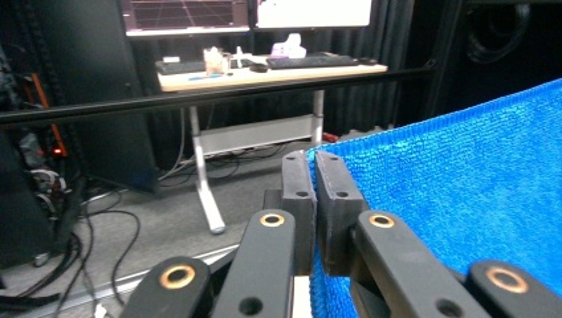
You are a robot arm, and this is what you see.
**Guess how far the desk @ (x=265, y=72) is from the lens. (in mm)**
1214 millimetres.

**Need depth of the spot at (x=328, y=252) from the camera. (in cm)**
8.1 centimetres.

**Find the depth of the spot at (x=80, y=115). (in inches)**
31.1 inches.

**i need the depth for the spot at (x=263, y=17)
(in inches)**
56.8 inches.

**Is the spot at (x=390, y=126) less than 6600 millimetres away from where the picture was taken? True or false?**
True.

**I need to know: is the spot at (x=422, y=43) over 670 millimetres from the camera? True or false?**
True.

